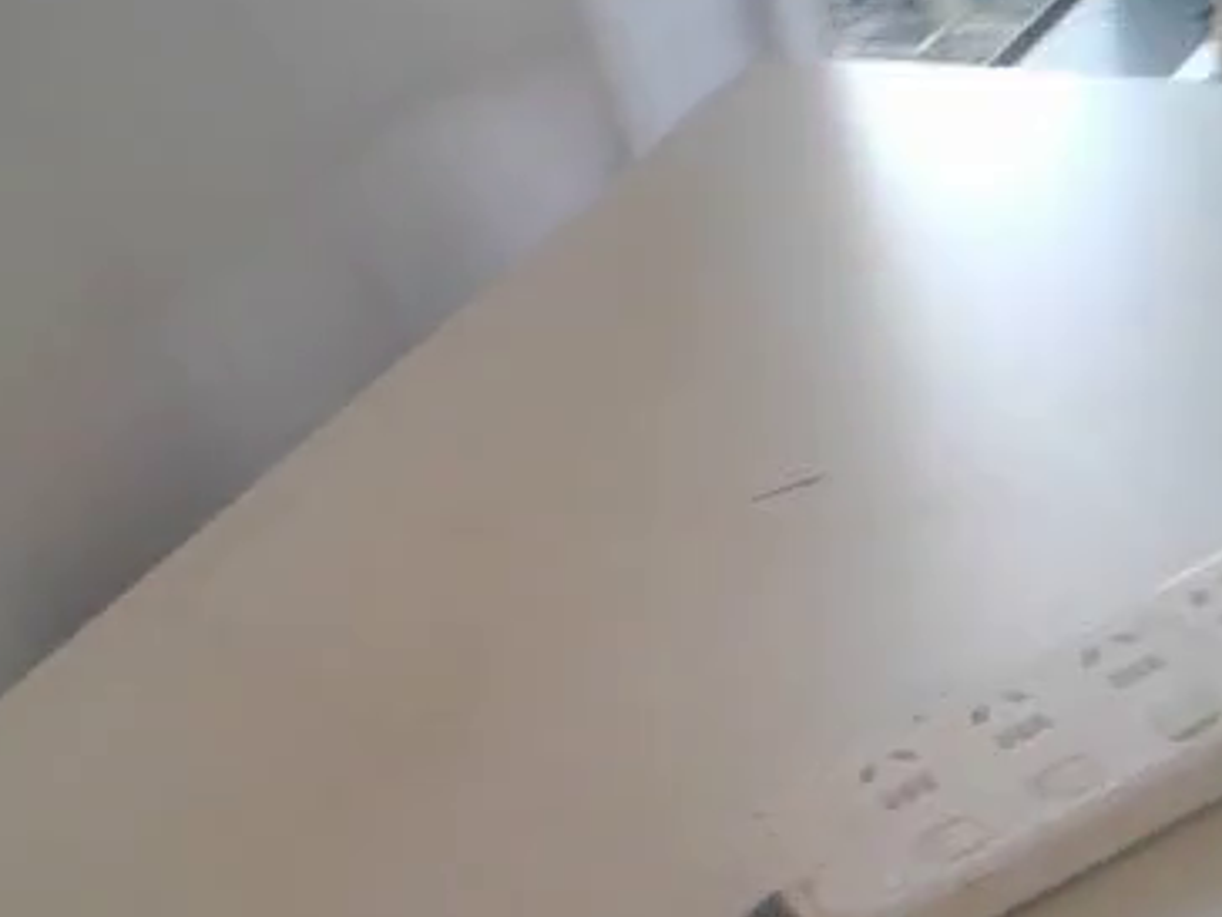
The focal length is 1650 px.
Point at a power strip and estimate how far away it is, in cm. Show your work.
Position in the image: (1153, 720)
Endpoints: (1085, 636), (1183, 816)
Size in pixels = √((1183 − 1085)² + (816 − 636)²) = 205 px
True size ≈ 6.4 cm
Depth = focal length × true size ÷ size in pixels = 1650 × 6.4 ÷ 205 = 51.5 cm
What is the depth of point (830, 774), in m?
0.51
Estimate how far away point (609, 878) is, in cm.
54.3
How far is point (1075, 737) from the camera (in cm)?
49.4
